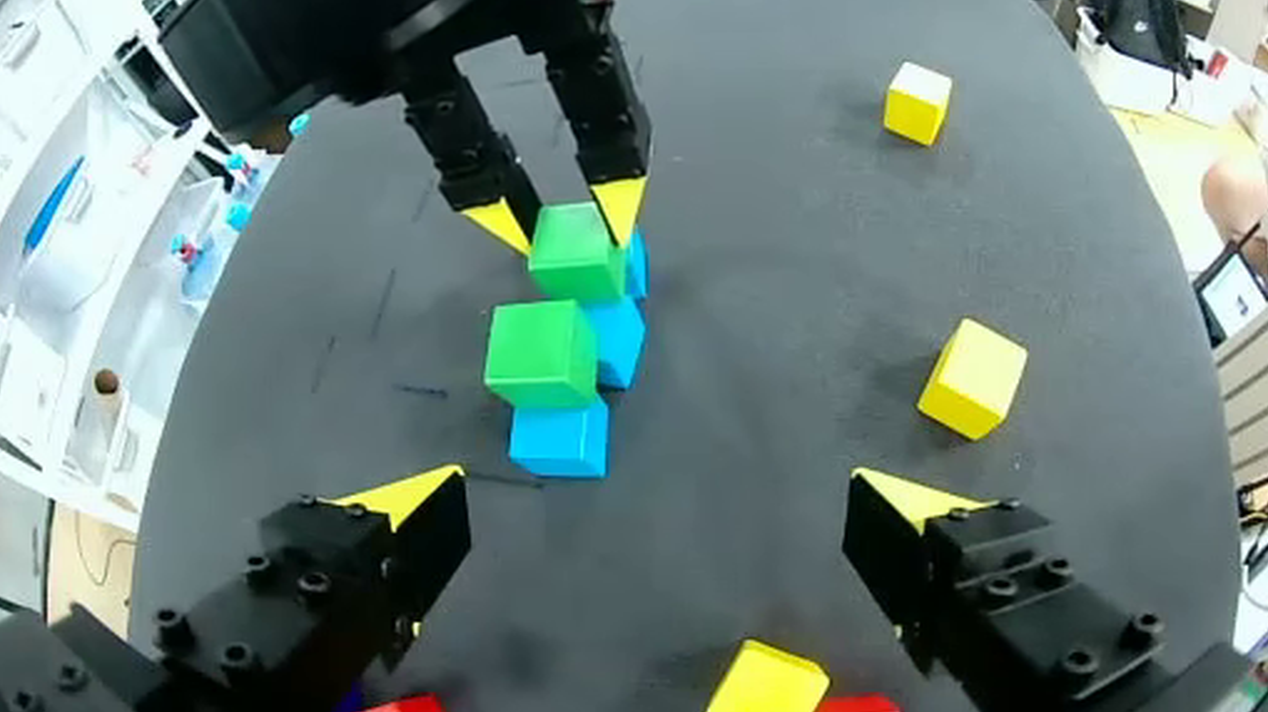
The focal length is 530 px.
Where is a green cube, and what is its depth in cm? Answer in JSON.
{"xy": [544, 342], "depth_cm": 17.0}
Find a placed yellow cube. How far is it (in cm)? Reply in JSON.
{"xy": [920, 93], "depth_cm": 23.7}
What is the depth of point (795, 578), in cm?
16.6
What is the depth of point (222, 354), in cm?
28.0
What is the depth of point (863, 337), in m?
0.21
